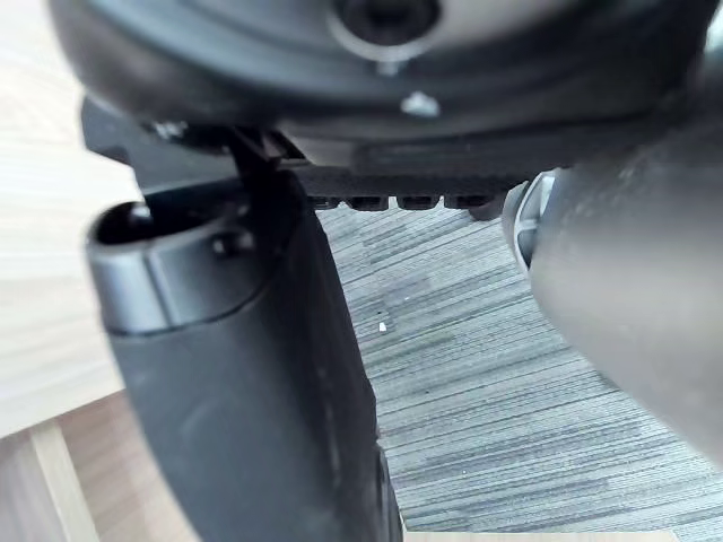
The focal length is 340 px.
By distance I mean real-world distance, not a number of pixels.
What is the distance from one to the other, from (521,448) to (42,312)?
684 mm

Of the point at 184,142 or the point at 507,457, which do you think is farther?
the point at 507,457

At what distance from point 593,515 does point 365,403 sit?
73.7 centimetres

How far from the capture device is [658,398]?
7.2cm

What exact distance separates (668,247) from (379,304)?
24.32 inches

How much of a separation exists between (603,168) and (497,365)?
594mm

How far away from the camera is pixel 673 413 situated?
70mm

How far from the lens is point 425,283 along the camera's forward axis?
0.641m

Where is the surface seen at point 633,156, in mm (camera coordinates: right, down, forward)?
(49, -22, 63)

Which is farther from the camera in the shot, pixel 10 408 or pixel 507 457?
pixel 507 457

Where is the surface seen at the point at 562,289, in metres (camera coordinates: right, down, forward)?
(0.050, 0.003, 0.088)

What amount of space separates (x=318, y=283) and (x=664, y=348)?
66mm

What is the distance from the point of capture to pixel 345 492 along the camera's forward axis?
0.060m

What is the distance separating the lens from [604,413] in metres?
0.562

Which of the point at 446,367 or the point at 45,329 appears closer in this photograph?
the point at 45,329

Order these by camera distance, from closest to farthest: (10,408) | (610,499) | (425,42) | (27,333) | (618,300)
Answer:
(425,42), (618,300), (10,408), (27,333), (610,499)

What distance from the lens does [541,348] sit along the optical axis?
586 mm

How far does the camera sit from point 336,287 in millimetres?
72

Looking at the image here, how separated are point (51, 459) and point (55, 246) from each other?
16.0 cm

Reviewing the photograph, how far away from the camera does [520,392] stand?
1.974ft

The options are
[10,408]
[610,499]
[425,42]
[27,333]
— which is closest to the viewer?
[425,42]

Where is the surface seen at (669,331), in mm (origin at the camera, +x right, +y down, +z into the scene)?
(56, 10, 63)

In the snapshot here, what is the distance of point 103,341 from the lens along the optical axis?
0.277m
